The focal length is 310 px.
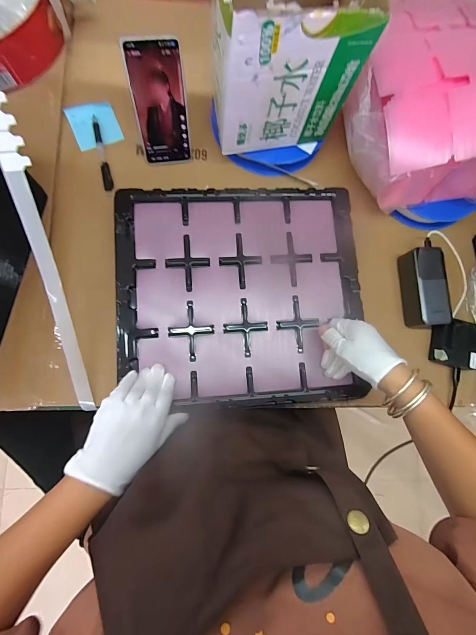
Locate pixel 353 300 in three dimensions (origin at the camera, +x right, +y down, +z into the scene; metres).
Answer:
(0.182, -0.027, 0.484)

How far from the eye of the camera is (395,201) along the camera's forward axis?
1.648ft

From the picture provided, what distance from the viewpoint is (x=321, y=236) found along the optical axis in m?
0.500

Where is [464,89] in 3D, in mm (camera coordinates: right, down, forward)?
(293, -294, 397)

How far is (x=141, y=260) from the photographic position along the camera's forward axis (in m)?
0.466

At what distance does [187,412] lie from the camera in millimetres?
434

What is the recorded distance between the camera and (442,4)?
454 mm

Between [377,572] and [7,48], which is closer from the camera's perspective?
[377,572]

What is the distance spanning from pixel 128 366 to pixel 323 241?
35.8cm

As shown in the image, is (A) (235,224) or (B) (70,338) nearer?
(B) (70,338)

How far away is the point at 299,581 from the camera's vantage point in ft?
0.734

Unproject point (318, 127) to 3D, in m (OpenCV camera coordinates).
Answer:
(0.128, -0.303, 0.491)

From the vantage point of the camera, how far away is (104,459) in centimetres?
34.2

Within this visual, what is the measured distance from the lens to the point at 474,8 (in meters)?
0.450

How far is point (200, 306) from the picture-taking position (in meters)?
0.466

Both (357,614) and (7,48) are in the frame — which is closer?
(357,614)

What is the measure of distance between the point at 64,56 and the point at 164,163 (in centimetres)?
26.0

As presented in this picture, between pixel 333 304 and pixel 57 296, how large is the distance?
40.4 centimetres

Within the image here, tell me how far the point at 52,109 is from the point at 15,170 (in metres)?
0.271

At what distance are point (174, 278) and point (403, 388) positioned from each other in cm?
34.4

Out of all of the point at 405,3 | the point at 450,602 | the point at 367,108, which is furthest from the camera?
the point at 405,3

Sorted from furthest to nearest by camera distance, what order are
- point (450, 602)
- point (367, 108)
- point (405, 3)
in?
point (405, 3) > point (367, 108) > point (450, 602)

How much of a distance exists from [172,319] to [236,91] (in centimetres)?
31.2
